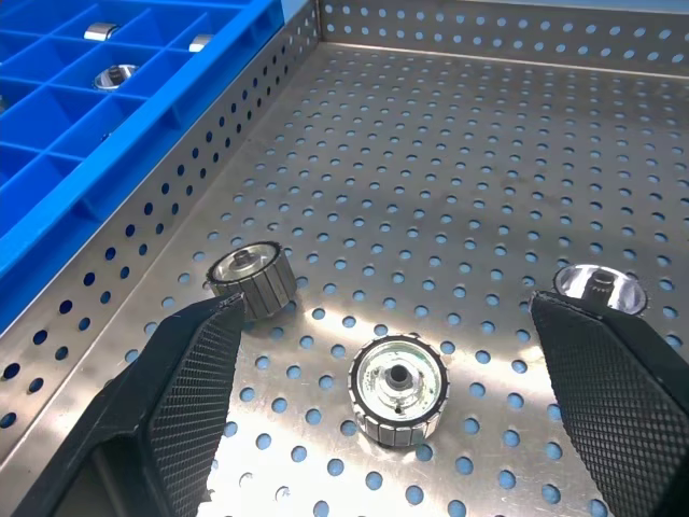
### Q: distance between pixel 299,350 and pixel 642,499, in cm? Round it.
17

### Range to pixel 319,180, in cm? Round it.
30

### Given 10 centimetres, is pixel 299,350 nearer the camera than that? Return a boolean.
False

